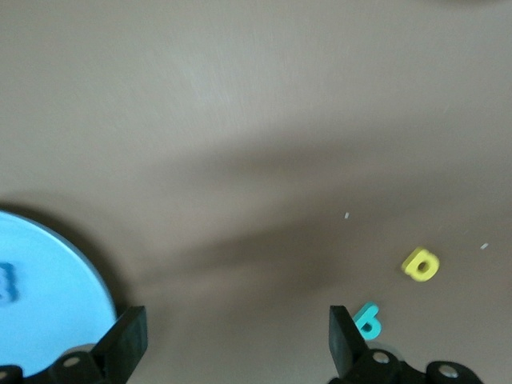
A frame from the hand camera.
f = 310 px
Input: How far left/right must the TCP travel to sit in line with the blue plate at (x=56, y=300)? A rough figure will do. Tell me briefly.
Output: About 159 mm left.
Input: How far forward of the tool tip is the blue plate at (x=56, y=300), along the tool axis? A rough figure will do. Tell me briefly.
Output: Roughly 90 mm ahead of the tips.
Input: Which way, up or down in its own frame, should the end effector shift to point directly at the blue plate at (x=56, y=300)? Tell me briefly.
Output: It's down in the gripper's frame.
